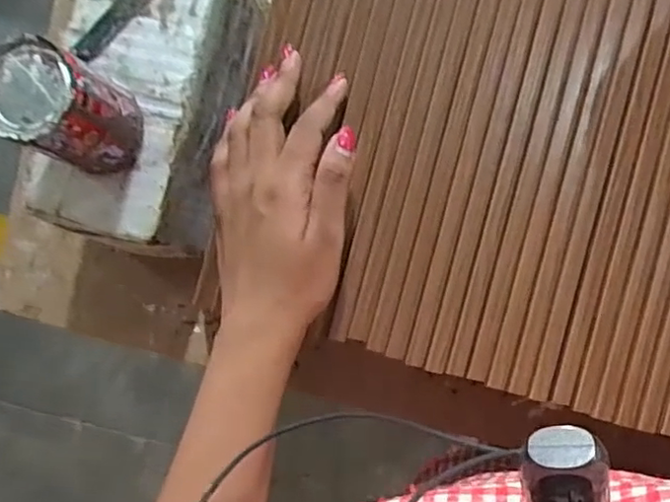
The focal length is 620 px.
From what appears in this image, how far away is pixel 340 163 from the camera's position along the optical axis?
373 mm

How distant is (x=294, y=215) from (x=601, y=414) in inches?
8.72

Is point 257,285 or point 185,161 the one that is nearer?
point 257,285

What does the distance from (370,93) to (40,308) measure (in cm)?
37.7

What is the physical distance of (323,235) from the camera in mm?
372

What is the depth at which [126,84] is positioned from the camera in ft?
1.593

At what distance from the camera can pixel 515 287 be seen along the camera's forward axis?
381 millimetres

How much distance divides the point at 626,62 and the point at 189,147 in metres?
0.306

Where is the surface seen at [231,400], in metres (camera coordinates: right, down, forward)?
(-0.059, 0.088, 0.371)

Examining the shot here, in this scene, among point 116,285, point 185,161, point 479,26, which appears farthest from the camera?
point 116,285

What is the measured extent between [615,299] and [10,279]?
0.530m

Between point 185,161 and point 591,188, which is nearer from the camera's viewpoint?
point 591,188

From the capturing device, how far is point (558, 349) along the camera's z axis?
1.209 feet

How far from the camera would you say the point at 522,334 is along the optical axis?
0.377 m

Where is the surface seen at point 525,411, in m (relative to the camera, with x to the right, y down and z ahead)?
(0.151, 0.127, 0.468)

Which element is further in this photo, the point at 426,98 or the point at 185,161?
the point at 185,161

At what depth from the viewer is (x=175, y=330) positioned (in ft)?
1.874

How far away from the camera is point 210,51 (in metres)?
0.487

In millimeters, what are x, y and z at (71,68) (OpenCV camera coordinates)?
(-157, -109, 419)

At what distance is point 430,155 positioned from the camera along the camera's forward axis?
40.8 cm

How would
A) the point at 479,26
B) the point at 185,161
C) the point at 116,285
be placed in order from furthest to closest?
the point at 116,285 > the point at 185,161 > the point at 479,26

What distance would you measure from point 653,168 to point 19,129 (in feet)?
1.275

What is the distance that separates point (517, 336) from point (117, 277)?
1.258 feet
